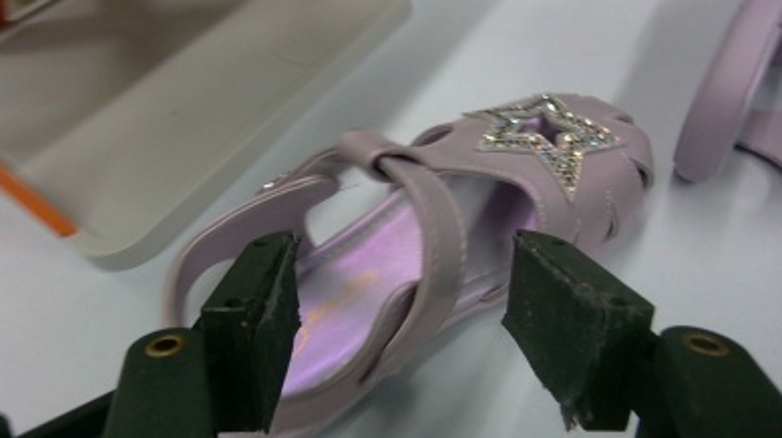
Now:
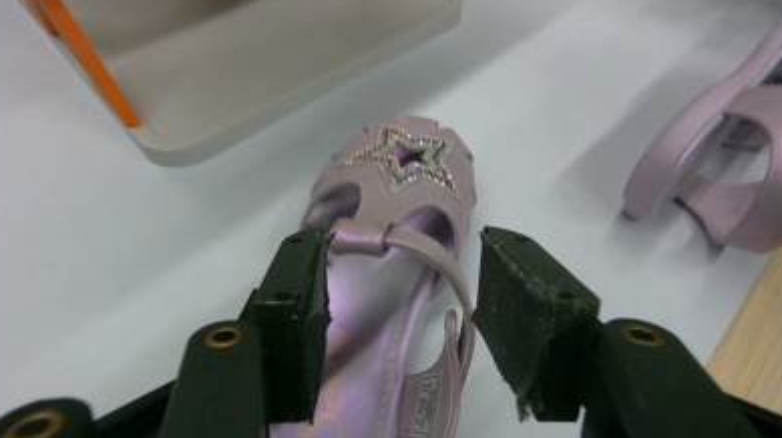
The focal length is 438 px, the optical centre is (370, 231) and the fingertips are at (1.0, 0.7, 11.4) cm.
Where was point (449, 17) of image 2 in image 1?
[400, 7]
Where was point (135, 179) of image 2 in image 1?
[79, 291]
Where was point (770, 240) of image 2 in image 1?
out of view
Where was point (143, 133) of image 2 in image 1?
[82, 240]
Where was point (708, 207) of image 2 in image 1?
[778, 145]
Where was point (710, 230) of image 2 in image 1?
out of view
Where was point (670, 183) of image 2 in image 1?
[738, 129]
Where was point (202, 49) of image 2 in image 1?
[131, 120]
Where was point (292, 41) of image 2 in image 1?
[232, 82]
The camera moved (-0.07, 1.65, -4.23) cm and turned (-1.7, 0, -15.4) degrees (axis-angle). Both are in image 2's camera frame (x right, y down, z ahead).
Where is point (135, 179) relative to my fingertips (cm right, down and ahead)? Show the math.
Match in image 1: (79, 291)
Lens distortion: small
Corrected for the turn = (79, 291) rotated by (1.7, 0, 15.4) degrees = (76, 199)
Disparity in x = 76 - 135 = -59 px
Pixels from centre = 76 - 370 = -294 px
Depth = (focal length * move right - pixels from centre * move ahead) / disparity = (438 * (-0.07) - (-294) * (-4.23)) / (-59) = (-30.66 - 1243.62) / (-59) = -1274.28 / (-59) = 21.6 cm
Right of the camera = (x - centre x) * depth / focal length = (135 - 370) * 21.6 / 438 = -11.6 cm
Down from the camera = (y - centre y) * depth / focal length = (179 - 231) * 21.6 / 438 = -2.6 cm
Offset = (right, down, depth) - fingertips = (-11.6, -2.6, 21.6) - (1.0, 0.7, 11.4) = (-12.6, -3.3, 10.2) cm
Between the fingers? no
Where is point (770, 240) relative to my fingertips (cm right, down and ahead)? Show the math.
Match in image 1: out of view, so can't triangulate
Depth by eye ≈ 17.4 cm
Right of the camera ≈ 16.1 cm
Down from the camera ≈ 0.3 cm
Offset = (right, down, depth) - fingertips = (16.1, 0.3, 17.4) - (1.0, 0.7, 11.4) = (15.1, -0.4, 6.0) cm
Between the fingers? no
